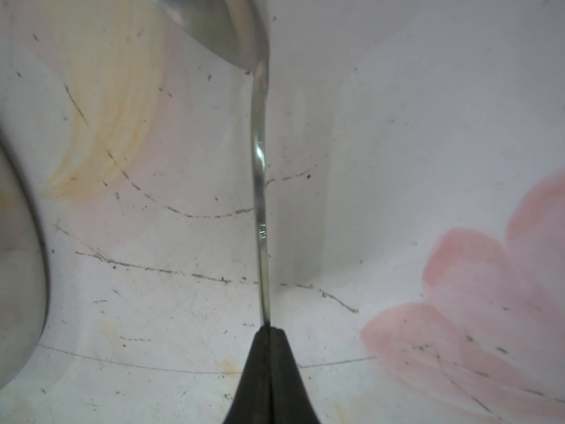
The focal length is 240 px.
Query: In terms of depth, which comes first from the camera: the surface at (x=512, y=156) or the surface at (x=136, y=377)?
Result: surface at (x=512, y=156)
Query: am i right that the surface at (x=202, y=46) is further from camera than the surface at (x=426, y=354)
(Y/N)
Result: N
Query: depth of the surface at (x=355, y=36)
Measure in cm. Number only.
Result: 8.2
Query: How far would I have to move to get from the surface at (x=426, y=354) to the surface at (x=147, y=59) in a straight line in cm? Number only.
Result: 16.9
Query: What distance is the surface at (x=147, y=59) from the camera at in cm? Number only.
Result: 9.4
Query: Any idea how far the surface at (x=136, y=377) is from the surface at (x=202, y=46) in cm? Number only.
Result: 18.0
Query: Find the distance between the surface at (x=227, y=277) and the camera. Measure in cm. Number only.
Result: 11.6
